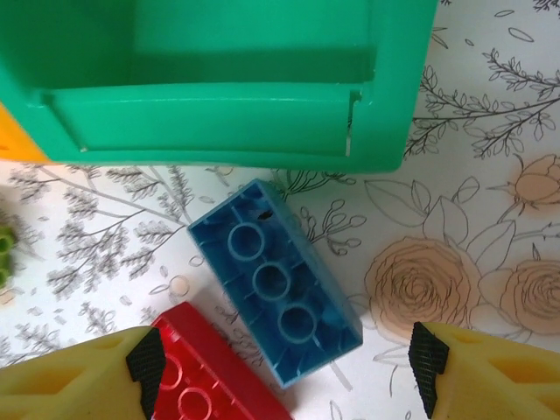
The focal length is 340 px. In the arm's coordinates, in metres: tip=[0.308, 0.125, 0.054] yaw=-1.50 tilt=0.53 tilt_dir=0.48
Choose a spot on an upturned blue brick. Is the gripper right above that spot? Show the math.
Upturned blue brick: at (276, 280)
Spot straight below the gripper: (301, 317)
Offset right in the picture ≈ -0.009 m
Offset up in the picture ≈ 0.012 m
Picture right, in the arm's axes = (cos(yaw), sin(yaw)) = (cos(-1.50), sin(-1.50)) = (0.071, -0.997)
Picture up, in the arm's axes = (-sin(yaw), cos(yaw)) = (0.997, 0.071)
Move = offset right × picture right + offset up × picture up = -0.009 × (0.071, -0.997) + 0.012 × (0.997, 0.071) = (0.011, 0.010) m
Target = tip + move = (0.308, 0.125) + (0.011, 0.010) = (0.319, 0.135) m
Distance to move = √(0.011² + 0.010²) = 0.015 m
Lined up (within 0.02 m)? 0.015 < 0.02, so yes
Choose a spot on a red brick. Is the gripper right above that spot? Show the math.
Red brick: at (210, 376)
Spot straight below the gripper: (301, 317)
Offset right in the picture ≈ -0.035 m
Offset up in the picture ≈ -0.025 m
Picture right, in the arm's axes = (cos(yaw), sin(yaw)) = (cos(-1.50), sin(-1.50)) = (0.071, -0.997)
Picture up, in the arm's axes = (-sin(yaw), cos(yaw)) = (0.997, 0.071)
Move = offset right × picture right + offset up × picture up = -0.035 × (0.071, -0.997) + (-0.025) × (0.997, 0.071) = (-0.027, 0.033) m
Target = tip + move = (0.308, 0.125) + (-0.027, 0.033) = (0.281, 0.158) m
Distance to move = √((-0.027)² + 0.033²) = 0.043 m
Lined up (within 0.02 m)? 0.043 ≥ 0.02, so no
